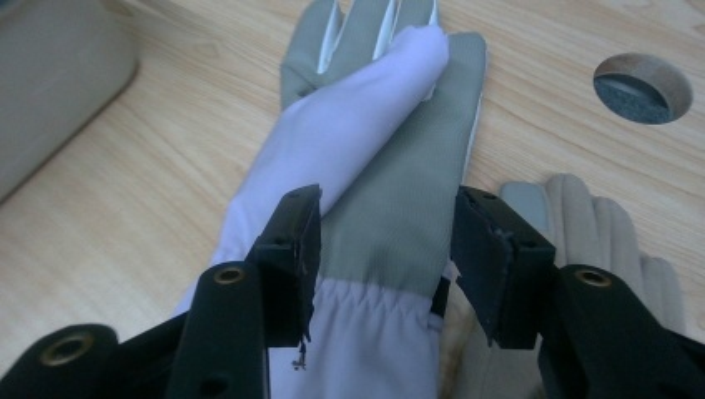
distance from camera to the grey plastic tub @ <50, 75>	7.4 in
the grey plastic tub @ <50, 75> → the grey-and-lavender work glove @ <374, 142> length	6.9 in
Euclidean the tan glove @ <581, 225>–the spot at pixel <125, 49>	10.6 in
the tan glove @ <581, 225>-the spot at pixel <486, 47> closer to camera	The tan glove @ <581, 225>
closest to lens, the spot at pixel <125, 49> or the grey-and-lavender work glove @ <374, 142>	The grey-and-lavender work glove @ <374, 142>
the spot at pixel <657, 87> distance from lens	8.2 in
line length the spot at pixel <486, 47> to the spot at pixel <584, 123>	2.7 in
the spot at pixel <438, 135> camera distance	6.8 in
